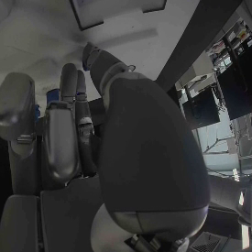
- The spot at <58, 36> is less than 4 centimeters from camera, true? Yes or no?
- no
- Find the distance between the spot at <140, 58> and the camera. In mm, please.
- Roughly 166 millimeters.
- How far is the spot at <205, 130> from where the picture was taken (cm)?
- 366.6 centimeters from the camera.
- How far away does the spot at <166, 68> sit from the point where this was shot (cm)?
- It's roughly 25.2 centimeters from the lens.
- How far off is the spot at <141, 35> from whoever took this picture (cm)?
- Around 12.4 centimeters.
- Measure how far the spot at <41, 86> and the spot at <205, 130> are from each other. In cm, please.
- Around 446.1 centimeters, point to point.
